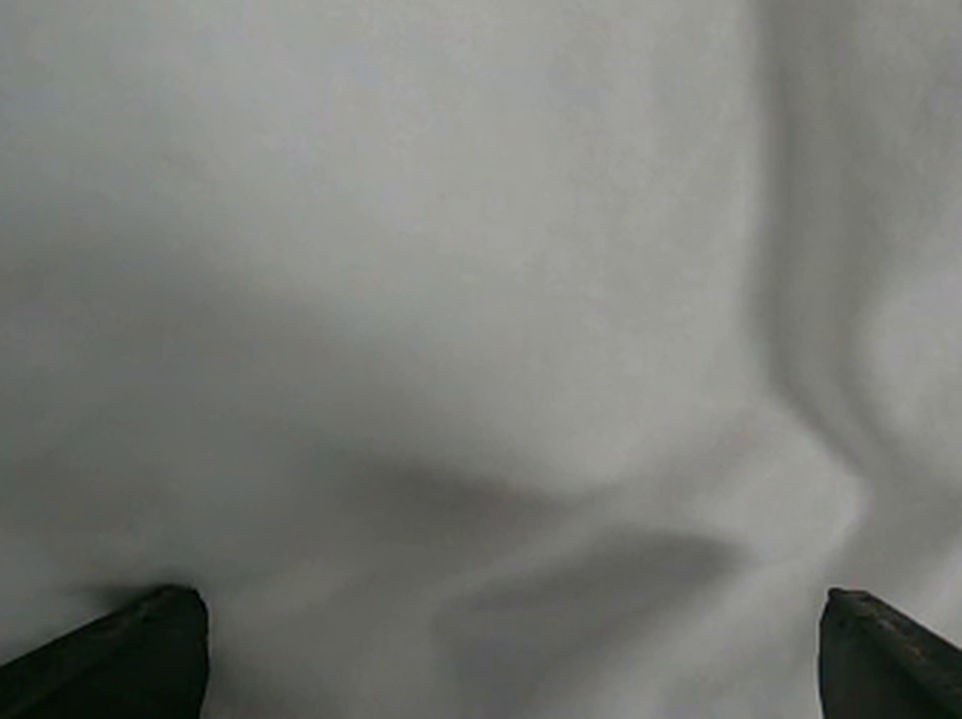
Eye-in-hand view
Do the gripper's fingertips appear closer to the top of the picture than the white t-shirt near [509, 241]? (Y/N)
N
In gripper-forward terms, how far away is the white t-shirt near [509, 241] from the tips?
1.7 inches
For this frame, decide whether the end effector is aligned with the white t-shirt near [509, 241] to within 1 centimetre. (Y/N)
N
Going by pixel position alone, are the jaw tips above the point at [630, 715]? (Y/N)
Y
